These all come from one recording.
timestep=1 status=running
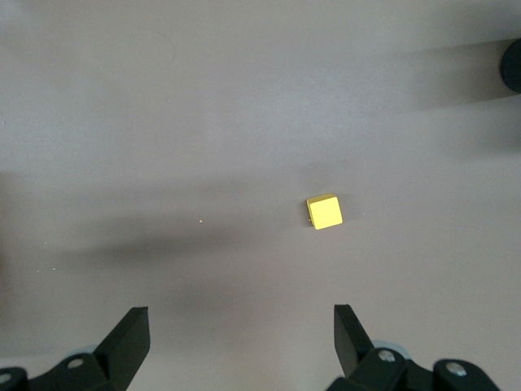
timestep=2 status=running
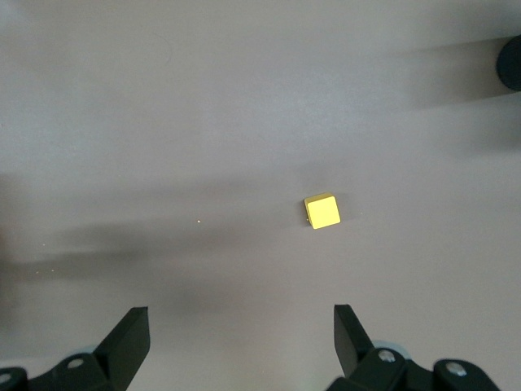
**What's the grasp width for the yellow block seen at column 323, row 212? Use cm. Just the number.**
5.5

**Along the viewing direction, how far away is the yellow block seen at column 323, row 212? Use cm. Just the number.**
55.5

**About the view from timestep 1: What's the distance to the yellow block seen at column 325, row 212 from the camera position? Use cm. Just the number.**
55.4

